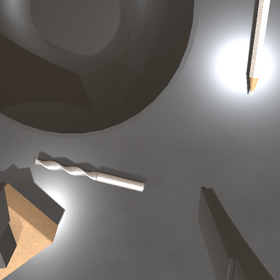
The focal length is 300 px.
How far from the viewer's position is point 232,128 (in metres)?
0.25

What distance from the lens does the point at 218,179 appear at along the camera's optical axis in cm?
26.8

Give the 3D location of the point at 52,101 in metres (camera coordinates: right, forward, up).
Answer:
(-0.061, 0.207, 0.027)

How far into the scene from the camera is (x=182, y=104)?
0.783 ft

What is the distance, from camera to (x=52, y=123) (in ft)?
0.64

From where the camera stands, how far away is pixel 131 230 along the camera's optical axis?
285mm

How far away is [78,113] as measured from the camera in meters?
0.20

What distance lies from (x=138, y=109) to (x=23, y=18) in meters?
0.10

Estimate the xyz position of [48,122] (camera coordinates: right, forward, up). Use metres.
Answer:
(-0.060, 0.195, 0.011)

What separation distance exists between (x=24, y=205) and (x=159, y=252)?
0.14m

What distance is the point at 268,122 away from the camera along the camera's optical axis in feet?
0.81

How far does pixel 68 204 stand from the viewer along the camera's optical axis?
27.1cm

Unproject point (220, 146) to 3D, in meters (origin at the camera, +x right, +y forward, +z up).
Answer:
(0.069, 0.255, -0.005)

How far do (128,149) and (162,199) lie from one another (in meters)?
0.06

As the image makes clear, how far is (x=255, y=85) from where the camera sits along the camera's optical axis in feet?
0.75
